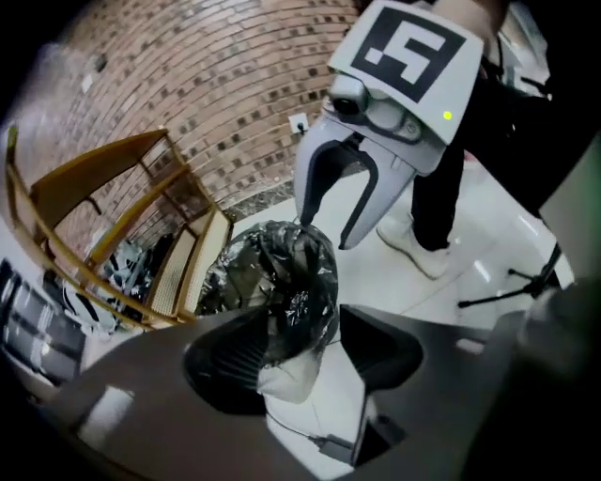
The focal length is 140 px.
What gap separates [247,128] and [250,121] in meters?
0.04

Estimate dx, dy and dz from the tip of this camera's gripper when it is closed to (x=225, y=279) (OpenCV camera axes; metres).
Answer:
(-0.155, 0.024, 0.131)

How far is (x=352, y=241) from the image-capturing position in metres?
0.12

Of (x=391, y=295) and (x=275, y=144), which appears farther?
(x=275, y=144)

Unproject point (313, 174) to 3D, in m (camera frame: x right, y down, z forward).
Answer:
(0.008, -0.061, 0.129)

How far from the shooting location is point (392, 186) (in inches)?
3.55

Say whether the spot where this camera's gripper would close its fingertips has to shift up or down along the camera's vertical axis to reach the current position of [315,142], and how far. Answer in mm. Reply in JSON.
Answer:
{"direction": "up", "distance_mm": 138}

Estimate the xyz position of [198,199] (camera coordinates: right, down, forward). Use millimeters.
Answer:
(-657, -239, 750)

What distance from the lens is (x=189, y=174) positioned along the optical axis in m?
0.60

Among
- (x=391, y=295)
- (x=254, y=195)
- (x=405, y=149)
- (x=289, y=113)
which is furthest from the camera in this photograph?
(x=254, y=195)

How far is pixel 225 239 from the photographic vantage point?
2.384 ft

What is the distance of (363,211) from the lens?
0.345ft

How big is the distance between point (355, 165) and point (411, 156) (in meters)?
0.90

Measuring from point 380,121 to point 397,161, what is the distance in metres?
0.03

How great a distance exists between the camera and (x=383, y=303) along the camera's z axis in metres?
0.35

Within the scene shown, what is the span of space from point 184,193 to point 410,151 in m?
1.04

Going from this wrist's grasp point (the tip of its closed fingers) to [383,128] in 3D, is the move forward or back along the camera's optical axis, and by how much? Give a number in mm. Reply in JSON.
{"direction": "back", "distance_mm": 33}

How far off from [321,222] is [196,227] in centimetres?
80.0

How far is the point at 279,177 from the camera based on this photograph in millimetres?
798

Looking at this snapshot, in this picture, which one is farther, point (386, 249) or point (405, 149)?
point (386, 249)

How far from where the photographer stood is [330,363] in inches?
11.10

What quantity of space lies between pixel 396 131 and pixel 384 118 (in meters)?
0.01

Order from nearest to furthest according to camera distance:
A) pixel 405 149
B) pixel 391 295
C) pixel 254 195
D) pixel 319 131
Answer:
pixel 405 149, pixel 319 131, pixel 391 295, pixel 254 195

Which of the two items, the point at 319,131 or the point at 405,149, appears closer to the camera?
the point at 405,149

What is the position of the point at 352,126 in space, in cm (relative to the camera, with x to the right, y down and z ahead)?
(3.8, -8.7, 9.1)

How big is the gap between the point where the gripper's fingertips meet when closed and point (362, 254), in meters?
0.42

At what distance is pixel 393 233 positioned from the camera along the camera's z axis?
454 millimetres
